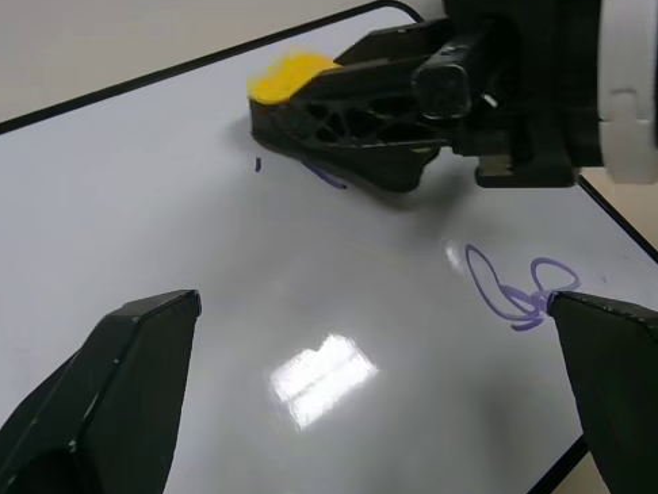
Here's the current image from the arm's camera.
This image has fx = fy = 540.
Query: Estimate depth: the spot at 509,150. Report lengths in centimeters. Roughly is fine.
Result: Looks like 15 cm.
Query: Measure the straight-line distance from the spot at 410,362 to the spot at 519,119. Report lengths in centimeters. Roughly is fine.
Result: Roughly 8 cm in a straight line.
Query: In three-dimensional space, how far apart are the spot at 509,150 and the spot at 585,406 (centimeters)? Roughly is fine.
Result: My estimate is 8 cm.
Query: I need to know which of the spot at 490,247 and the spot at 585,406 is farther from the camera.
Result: The spot at 490,247 is farther.
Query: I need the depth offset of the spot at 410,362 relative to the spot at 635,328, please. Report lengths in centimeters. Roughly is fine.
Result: About 9 cm.
